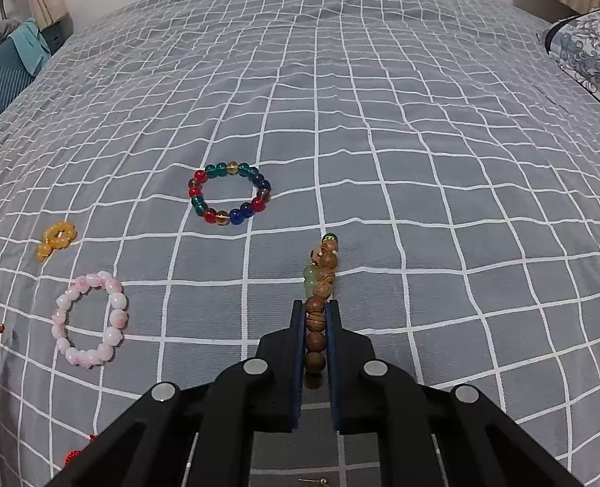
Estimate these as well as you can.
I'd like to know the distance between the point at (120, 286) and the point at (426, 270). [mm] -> 202mm
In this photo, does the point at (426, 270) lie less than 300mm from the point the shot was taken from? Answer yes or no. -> yes
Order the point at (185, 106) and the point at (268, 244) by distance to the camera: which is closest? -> the point at (268, 244)
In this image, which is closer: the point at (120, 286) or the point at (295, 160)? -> the point at (120, 286)
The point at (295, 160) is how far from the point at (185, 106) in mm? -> 186mm
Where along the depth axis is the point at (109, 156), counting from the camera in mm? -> 263mm
